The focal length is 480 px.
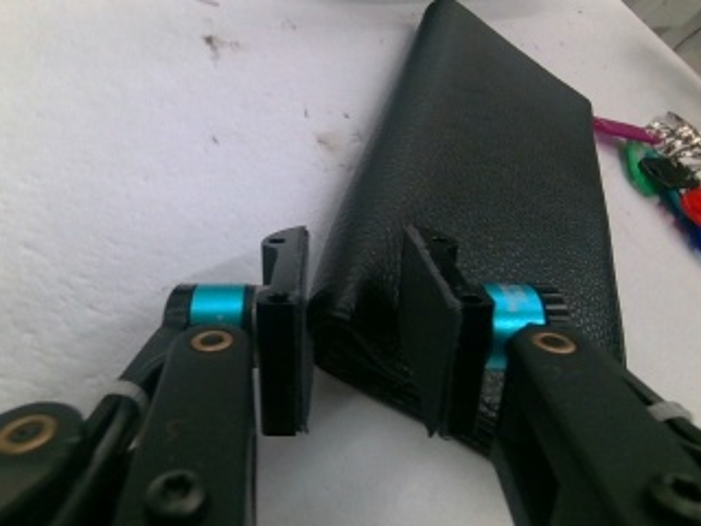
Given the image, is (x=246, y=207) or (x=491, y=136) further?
(x=491, y=136)

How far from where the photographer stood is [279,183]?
0.135m

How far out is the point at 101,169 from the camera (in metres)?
0.109

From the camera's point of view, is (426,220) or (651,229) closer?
(426,220)

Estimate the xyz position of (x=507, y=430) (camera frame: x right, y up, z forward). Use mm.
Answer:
(24, -25, 74)

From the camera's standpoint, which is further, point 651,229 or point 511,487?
point 651,229

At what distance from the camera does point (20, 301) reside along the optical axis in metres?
0.086

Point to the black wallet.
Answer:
[496,187]

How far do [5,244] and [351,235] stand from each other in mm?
73

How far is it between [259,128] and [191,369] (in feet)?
0.320

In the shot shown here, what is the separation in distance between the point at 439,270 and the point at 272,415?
38 millimetres

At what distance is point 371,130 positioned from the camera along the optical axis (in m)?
0.170

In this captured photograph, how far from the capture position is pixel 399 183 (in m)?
0.131

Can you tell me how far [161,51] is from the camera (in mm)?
138

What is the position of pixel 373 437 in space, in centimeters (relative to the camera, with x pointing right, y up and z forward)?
(0.5, -4.0, 11.1)

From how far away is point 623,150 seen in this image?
0.276 metres

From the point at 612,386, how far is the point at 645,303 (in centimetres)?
16.5

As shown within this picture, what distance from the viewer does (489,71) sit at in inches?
7.94
